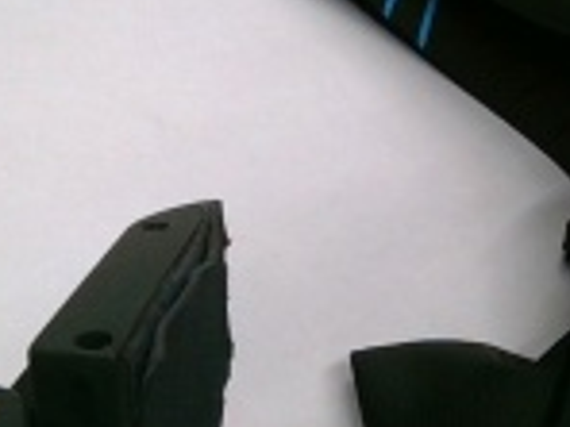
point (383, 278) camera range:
0.193 metres.
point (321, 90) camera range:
0.234 metres.
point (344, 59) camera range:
0.244 metres.
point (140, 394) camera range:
0.075 metres.
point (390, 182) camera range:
0.215 metres.
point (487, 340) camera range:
0.186 metres.
